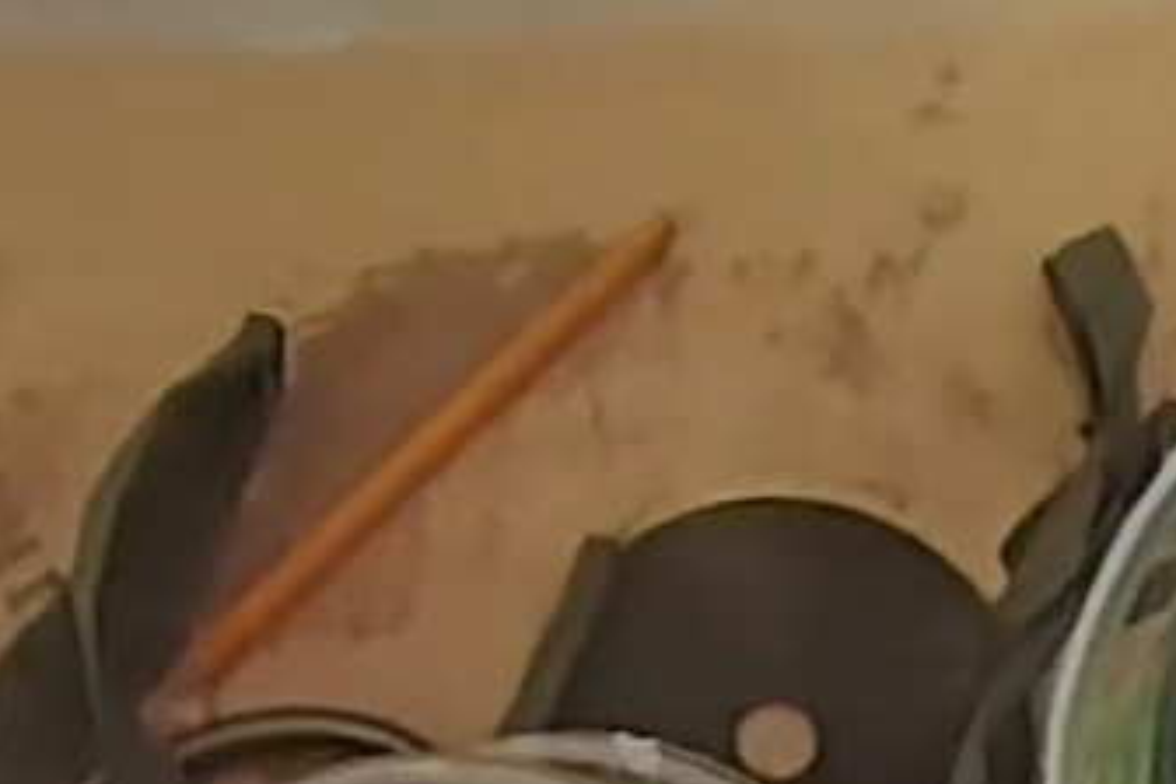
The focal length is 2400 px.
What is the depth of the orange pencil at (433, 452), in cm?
50.5
